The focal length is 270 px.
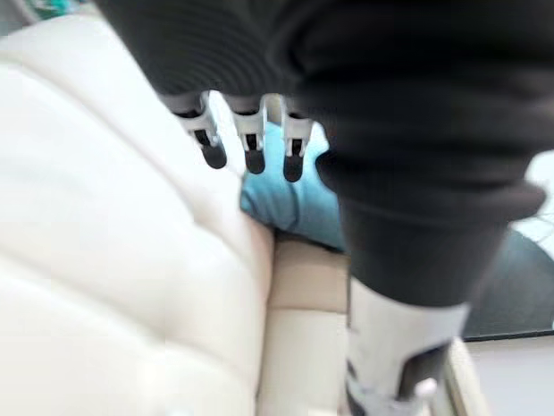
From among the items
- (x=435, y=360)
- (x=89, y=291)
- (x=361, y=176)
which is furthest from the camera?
(x=89, y=291)

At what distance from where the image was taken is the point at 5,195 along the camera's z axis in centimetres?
20.0

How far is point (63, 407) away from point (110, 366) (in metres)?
0.042

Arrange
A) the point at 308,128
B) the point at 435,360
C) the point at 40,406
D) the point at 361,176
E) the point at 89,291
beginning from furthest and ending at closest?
the point at 89,291 > the point at 40,406 > the point at 308,128 > the point at 435,360 > the point at 361,176

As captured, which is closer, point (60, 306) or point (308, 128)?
point (308, 128)

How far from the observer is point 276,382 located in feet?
1.527

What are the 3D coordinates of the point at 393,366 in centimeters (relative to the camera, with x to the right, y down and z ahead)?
(4.0, 5.4, 8.9)

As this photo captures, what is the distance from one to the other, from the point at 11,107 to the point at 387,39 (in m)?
0.291

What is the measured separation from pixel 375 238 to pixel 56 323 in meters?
0.252

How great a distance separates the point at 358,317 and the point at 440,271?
0.032 metres

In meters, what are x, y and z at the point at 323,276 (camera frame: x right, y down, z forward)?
(0.104, 0.156, 0.598)

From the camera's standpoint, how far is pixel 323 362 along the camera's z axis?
1.586 feet

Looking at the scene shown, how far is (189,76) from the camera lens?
0.260ft

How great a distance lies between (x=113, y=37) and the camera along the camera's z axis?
34.1 cm

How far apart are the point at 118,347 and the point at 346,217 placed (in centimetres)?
26.9

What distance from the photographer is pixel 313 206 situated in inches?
21.80

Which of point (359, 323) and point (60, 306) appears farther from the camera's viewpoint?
point (60, 306)

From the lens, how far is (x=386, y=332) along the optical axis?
0.081 meters

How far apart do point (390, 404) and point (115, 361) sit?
0.242 metres

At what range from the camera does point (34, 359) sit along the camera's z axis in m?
0.190

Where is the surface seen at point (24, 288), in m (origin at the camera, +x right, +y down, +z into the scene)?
(-0.180, 0.058, 0.196)

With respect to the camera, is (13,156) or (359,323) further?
(13,156)

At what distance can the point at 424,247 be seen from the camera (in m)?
0.061
